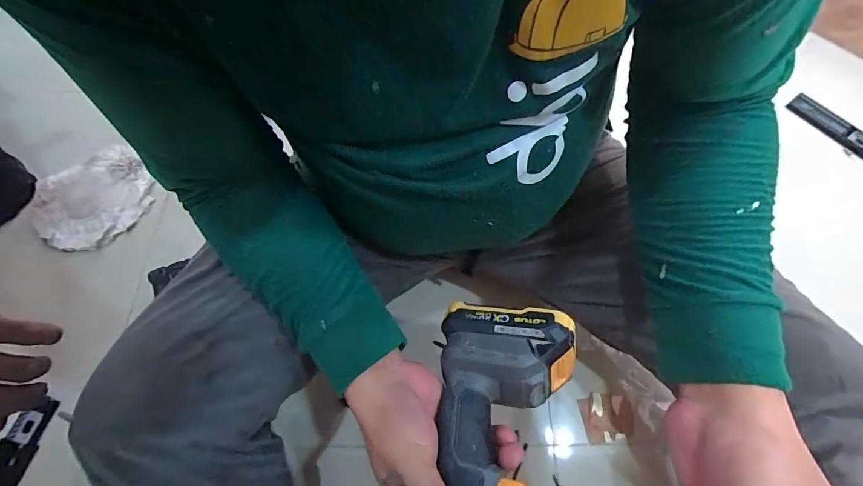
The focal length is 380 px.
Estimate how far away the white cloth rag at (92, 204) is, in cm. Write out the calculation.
Opposite edges: (35, 230), (151, 175)
Real size ≈ 20.7 cm
Size in pixels = √((151 - 35)² + (230 - 175)²) = 128 px
Depth = focal length × real size / size in pixels = 380 × 20.7 / 128 = 61.5 cm
